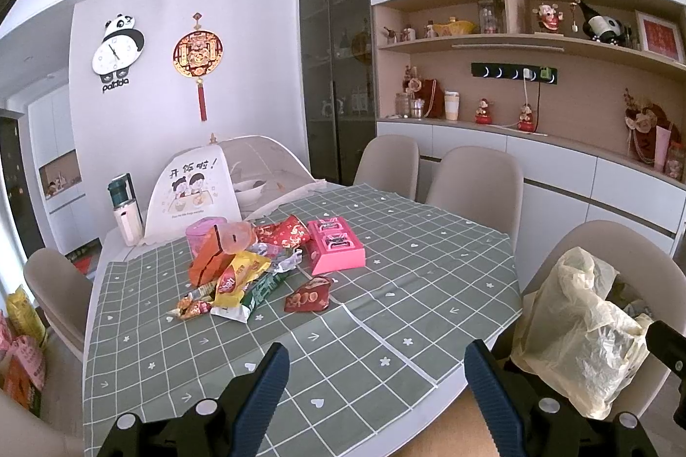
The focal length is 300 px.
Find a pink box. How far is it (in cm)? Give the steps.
Pixel: (333, 246)
Edge pixels: (313, 246), (360, 242)
Size in pixels = √((360 - 313)² + (246 - 242)²) = 47 px
Physical size ≈ 9.0 cm
Depth = focal length × physical size / size in pixels = 300 × 9.0 / 47 = 57.4 cm
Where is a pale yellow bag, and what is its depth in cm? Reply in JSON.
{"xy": [580, 332], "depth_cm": 33.3}
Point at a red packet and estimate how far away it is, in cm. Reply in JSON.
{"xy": [308, 296], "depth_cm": 45.9}
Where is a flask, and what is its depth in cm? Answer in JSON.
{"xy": [124, 210], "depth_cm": 65.6}
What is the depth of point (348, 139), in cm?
189.1
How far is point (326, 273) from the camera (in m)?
0.546
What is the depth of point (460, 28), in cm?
110.7
